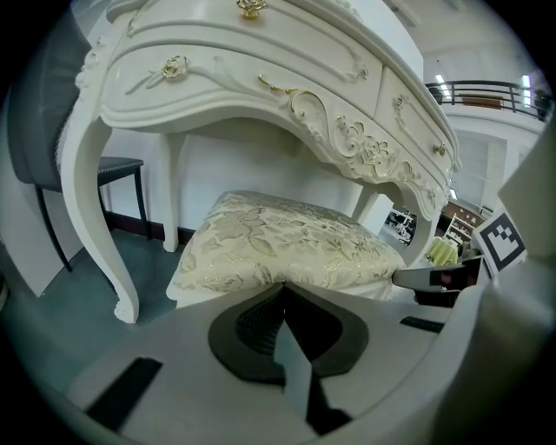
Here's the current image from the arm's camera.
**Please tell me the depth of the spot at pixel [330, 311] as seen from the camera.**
About 6.3 centimeters.

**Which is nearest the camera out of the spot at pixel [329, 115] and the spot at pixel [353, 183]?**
The spot at pixel [329, 115].

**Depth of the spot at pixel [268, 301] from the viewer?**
About 8.2 centimeters.

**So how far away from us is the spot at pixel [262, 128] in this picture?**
About 40.9 centimeters.

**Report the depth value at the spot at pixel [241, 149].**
About 46.7 centimeters.

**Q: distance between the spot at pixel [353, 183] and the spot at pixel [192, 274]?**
About 78.1 centimeters.

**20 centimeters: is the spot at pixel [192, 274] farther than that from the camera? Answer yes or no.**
No.

